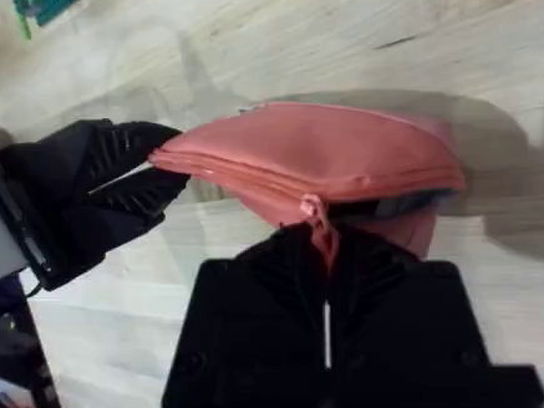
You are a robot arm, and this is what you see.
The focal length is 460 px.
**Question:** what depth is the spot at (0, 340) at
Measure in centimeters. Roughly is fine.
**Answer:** about 387 centimeters

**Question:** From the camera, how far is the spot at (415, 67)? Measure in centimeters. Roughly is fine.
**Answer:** about 29 centimeters

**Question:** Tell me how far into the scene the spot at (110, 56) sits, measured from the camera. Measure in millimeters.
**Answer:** about 516 millimeters

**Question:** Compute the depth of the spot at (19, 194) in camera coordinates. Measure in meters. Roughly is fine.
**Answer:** about 0.32 meters

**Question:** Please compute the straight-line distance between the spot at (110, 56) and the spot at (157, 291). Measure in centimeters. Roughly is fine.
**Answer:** about 28 centimeters

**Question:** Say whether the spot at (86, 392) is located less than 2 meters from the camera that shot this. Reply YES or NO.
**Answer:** YES

